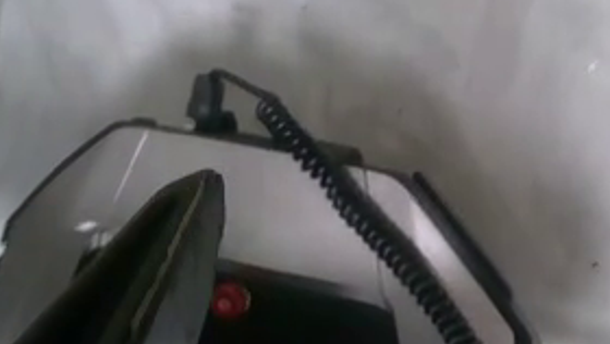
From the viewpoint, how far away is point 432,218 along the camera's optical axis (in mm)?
526

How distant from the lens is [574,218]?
711 millimetres

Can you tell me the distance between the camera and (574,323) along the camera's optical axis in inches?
28.17

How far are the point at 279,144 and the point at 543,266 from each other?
1.108 ft

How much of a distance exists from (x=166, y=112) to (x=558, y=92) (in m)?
0.442

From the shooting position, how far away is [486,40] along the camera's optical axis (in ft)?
2.417

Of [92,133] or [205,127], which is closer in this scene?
[205,127]

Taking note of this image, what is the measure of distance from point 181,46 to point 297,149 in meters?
0.368

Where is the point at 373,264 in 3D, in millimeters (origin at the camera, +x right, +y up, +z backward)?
(51, -69, -535)

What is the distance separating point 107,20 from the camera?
901 mm

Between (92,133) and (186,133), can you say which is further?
(92,133)

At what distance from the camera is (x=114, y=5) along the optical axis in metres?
0.897

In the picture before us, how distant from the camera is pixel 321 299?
55.1 centimetres

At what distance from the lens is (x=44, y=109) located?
937 mm

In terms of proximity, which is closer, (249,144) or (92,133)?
(249,144)

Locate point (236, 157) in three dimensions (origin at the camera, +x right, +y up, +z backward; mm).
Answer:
(-50, 10, -568)

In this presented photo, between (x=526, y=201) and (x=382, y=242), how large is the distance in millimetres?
272

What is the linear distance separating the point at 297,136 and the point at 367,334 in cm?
15.9

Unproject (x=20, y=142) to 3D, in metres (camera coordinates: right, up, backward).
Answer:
(-0.336, 0.033, -0.953)

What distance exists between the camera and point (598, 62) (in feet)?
2.287

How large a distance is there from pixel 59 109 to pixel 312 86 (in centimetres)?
31.9
